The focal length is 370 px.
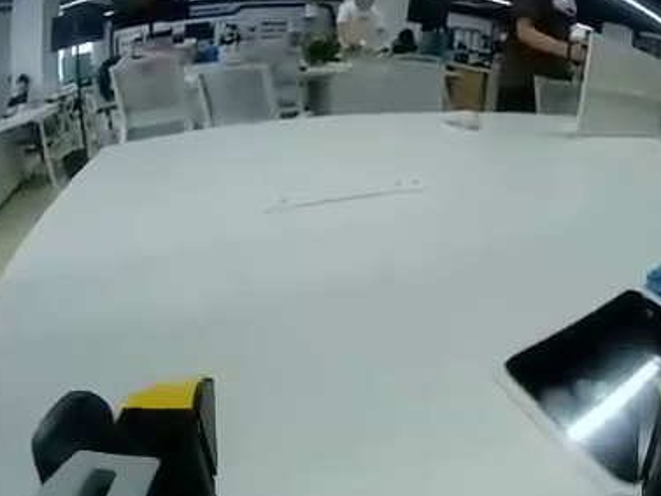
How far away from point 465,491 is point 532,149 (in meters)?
1.00

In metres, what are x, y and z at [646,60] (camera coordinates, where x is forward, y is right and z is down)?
(0.972, 1.249, -0.804)

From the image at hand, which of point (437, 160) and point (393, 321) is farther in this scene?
point (437, 160)

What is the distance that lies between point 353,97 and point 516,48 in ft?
4.13

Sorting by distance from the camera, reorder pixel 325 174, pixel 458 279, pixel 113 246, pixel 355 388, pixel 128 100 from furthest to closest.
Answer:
pixel 128 100 → pixel 325 174 → pixel 113 246 → pixel 458 279 → pixel 355 388

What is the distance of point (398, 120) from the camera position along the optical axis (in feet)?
4.15

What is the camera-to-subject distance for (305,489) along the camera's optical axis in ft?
0.73

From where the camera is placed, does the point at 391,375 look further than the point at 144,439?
Yes

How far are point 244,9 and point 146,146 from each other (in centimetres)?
449.9

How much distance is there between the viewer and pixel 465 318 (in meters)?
0.36

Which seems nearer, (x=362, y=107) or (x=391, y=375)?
(x=391, y=375)

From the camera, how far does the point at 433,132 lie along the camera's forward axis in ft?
3.59

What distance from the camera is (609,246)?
0.47m

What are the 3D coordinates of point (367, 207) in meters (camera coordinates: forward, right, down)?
(0.611, 0.060, -0.067)

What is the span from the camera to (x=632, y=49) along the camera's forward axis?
923mm

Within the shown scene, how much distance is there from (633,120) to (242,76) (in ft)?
6.10

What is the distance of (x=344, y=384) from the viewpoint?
30.3 cm

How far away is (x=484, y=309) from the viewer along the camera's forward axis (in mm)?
369

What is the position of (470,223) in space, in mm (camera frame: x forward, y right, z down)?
(552, 218, -39)

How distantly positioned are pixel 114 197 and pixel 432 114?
115.3 cm

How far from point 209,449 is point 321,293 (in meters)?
0.32

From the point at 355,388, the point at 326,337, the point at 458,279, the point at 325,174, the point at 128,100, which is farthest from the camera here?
the point at 128,100

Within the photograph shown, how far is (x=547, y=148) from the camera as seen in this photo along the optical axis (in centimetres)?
96.9
